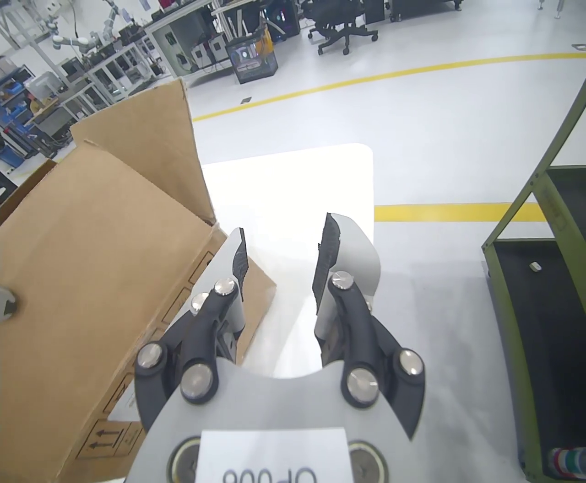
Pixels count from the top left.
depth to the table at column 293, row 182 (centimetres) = 47
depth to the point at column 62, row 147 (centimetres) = 377
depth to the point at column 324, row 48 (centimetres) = 248
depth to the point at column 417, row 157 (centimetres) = 119
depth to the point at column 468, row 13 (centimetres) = 203
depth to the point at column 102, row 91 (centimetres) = 369
